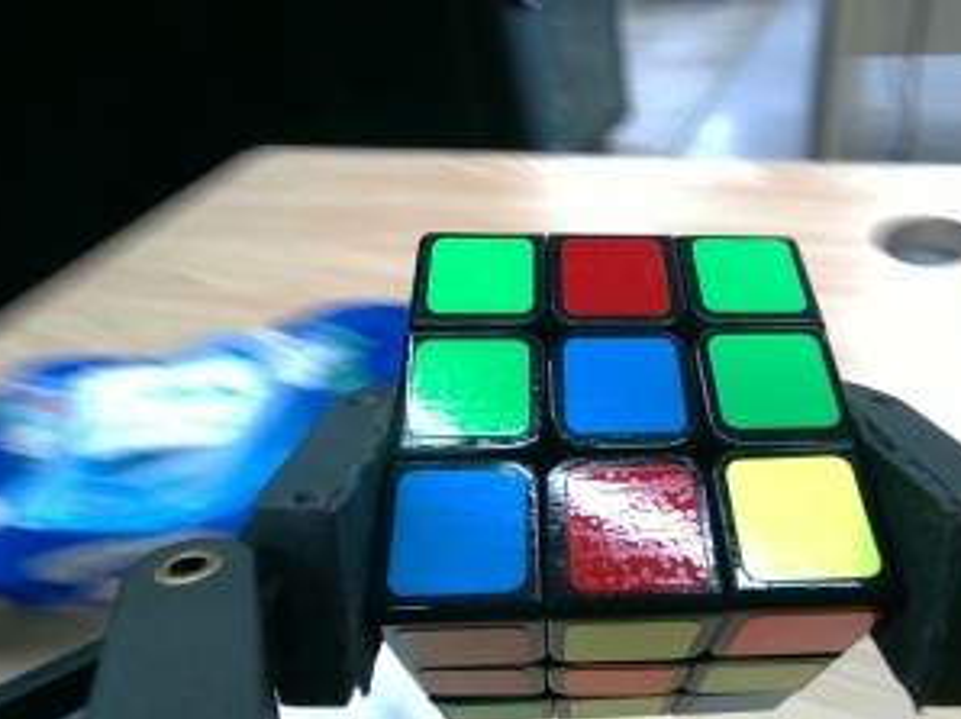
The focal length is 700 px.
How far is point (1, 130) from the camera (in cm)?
83.6
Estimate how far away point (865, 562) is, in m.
0.077
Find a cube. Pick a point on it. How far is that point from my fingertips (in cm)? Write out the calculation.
Where the fingertips would meet: at (607, 440), depth ≈ 11.2 cm
Cube: at (630, 469), depth ≈ 8.4 cm
Forward = object depth − fingertip depth = 8.4 − 11.2 = -2.8 cm
Right of the fingertips ≈ 0.0 cm
Down from the fingertips ≈ 0.1 cm
Total distance = √(forward² + right² + down²) = √((-2.8)² + 0.0² + 0.1²) = 2.8 cm
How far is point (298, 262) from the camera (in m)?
0.459
